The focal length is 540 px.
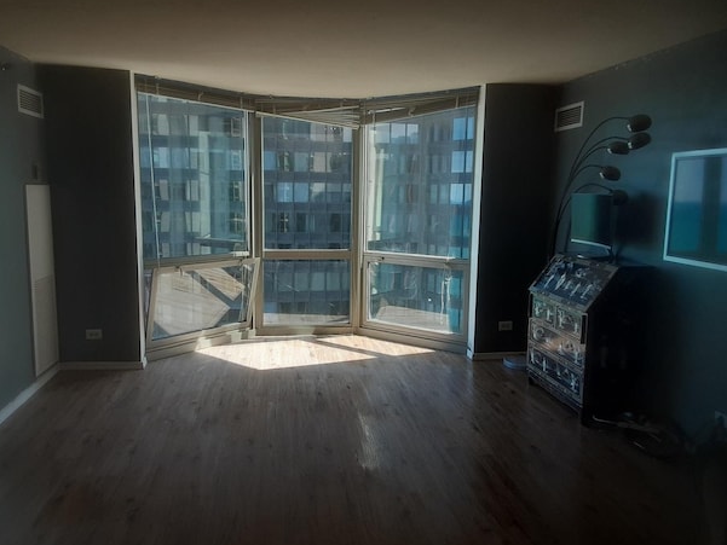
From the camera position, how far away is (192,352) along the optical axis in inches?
204

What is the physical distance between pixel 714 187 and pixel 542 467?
1826 millimetres

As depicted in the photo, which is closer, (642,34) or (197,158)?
(642,34)

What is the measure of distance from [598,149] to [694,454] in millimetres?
2261

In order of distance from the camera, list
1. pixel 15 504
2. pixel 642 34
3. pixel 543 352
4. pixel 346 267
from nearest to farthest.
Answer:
pixel 15 504
pixel 642 34
pixel 543 352
pixel 346 267

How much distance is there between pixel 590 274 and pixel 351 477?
2.13 metres

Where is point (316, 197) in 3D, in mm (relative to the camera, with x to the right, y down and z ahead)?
(-499, -795, 5754)

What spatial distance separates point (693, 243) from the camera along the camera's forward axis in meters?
3.16

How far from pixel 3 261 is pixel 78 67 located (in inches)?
65.2

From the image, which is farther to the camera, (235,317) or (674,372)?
(235,317)

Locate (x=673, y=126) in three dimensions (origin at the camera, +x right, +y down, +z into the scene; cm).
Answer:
(194, -92, 338)

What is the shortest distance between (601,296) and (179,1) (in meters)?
2.98

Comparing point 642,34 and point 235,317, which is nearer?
point 642,34

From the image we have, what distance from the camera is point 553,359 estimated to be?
13.0 feet

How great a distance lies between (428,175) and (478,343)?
1.69m

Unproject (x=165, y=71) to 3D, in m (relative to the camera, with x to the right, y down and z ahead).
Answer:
(-1.58, -1.60, 4.33)

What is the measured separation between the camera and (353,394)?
415 centimetres

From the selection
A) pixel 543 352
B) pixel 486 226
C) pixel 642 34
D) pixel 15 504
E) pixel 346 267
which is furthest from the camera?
pixel 346 267

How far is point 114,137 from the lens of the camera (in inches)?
171

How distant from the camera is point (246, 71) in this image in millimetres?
4269

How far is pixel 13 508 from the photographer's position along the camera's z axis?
8.53ft

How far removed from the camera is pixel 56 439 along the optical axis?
3320 mm

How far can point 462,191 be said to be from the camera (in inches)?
203
